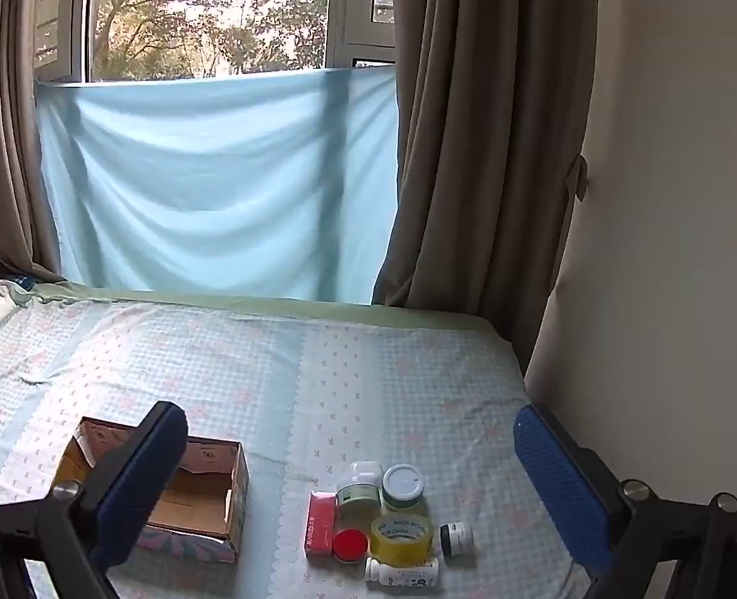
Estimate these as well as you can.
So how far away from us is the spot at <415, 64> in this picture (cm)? Approximately 78.4 cm.
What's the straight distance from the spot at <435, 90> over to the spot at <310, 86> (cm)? Approximately 39.2 cm.
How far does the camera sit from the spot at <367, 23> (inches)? Approximately 34.3 in.
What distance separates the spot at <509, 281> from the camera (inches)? Approximately 41.8 in.
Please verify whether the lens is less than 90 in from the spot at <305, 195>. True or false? True.
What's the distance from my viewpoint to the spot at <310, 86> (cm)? Approximately 96.1 cm.
